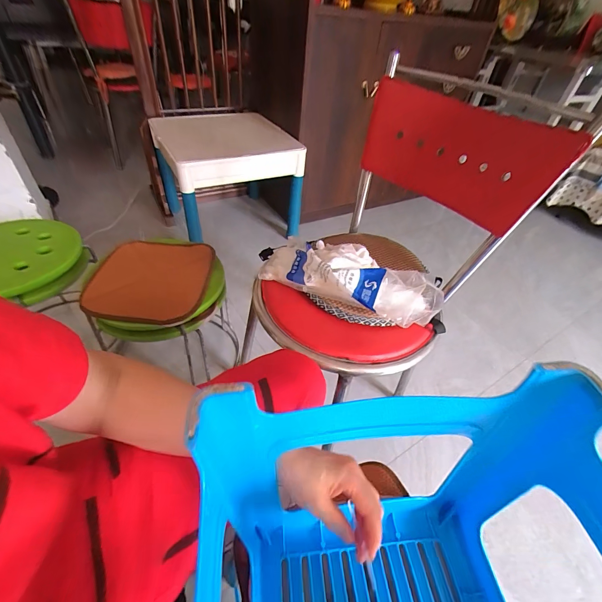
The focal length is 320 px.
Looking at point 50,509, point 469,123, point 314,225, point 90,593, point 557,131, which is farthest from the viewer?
point 314,225

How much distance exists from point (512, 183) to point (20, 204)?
1.466 m

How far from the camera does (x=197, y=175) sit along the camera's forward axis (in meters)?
1.143

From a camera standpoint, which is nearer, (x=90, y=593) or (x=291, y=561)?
(x=90, y=593)

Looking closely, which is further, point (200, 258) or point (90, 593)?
point (200, 258)

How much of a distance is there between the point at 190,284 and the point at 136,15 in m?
1.160

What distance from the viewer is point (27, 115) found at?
195.5cm

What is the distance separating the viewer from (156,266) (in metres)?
0.801

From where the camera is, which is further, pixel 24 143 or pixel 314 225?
pixel 24 143

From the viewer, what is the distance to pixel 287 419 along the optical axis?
292 mm

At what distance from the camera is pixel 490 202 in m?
0.594

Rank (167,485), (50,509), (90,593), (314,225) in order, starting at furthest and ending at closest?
(314,225), (167,485), (90,593), (50,509)

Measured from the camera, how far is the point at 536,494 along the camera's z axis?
0.797m

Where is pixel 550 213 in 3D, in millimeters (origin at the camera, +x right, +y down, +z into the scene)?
(1554, -543, 2007)

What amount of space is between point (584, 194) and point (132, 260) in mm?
2324

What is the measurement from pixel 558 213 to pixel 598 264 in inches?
15.73

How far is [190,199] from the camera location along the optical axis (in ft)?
3.803

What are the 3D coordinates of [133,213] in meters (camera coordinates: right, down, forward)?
(-0.810, -0.423, 1.555)

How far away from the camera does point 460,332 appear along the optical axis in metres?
1.235

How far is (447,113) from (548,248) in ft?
5.864

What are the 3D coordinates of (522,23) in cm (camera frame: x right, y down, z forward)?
(135.8, -170.0, 197.1)

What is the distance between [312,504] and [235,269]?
1.091 meters

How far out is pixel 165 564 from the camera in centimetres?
37.9
